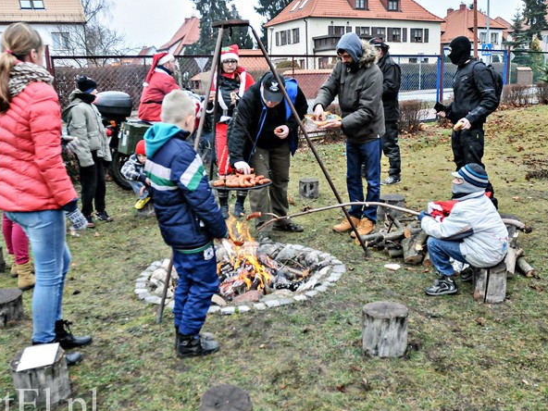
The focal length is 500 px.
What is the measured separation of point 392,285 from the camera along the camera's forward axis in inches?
176

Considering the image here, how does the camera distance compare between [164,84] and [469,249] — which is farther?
[164,84]

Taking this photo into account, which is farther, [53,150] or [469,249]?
[469,249]

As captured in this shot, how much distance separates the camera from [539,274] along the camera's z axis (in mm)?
4513

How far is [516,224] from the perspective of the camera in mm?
4856

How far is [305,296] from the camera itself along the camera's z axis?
167 inches

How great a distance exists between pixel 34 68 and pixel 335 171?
6712 mm

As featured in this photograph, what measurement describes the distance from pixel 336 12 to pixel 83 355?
42028 mm

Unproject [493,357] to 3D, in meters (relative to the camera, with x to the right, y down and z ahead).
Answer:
(1.44, 0.99, 3.26)

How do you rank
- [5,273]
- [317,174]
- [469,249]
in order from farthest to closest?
[317,174]
[5,273]
[469,249]

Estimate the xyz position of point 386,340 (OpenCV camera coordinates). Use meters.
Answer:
(0.73, 0.87, 3.26)

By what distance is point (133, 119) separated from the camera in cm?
805

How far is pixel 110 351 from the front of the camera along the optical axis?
3532mm

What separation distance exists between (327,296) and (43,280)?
219 cm

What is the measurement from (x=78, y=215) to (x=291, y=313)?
1748mm

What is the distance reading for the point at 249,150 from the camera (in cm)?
554

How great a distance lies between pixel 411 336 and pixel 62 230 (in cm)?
246

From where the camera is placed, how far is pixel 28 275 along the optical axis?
15.3 feet

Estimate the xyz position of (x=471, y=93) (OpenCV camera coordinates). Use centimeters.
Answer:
(219, -123, 550)

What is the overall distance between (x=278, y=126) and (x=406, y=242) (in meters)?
1.85

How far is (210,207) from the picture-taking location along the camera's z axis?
3.09 meters

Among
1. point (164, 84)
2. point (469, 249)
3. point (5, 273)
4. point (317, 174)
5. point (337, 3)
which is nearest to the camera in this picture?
point (469, 249)

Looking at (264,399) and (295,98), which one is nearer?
(264,399)
